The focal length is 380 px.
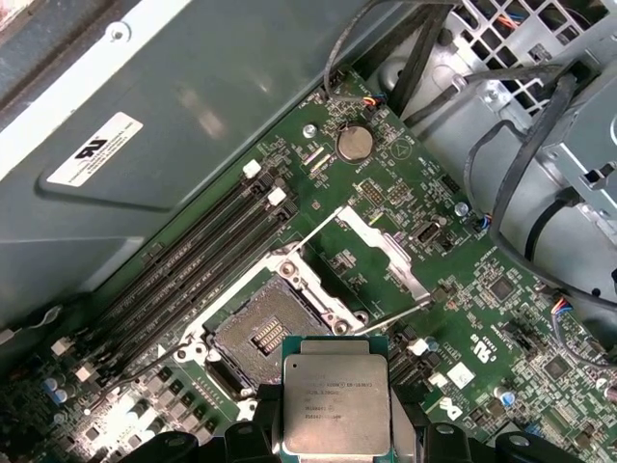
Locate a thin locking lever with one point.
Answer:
[406,312]

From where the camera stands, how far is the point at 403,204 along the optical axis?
0.740 ft

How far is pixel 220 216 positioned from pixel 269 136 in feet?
0.18

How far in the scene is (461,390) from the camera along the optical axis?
22.7 cm

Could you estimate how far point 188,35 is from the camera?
0.10 meters

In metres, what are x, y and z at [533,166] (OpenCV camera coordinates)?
(0.140, -0.044, 0.235)

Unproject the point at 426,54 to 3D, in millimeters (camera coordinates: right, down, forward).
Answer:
(71, -110, 229)

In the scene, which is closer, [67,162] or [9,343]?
[67,162]

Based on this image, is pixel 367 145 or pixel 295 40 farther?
pixel 367 145

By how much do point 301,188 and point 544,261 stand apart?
6.32 inches

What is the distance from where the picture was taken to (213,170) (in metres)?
0.22

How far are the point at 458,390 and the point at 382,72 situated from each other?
200 mm

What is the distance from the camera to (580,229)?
23.8 centimetres

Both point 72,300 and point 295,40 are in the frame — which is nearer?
point 295,40

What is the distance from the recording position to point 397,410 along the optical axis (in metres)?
0.13

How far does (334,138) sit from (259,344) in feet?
0.42

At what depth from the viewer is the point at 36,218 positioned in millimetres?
123

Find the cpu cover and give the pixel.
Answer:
(394, 261)

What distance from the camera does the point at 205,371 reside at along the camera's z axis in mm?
222
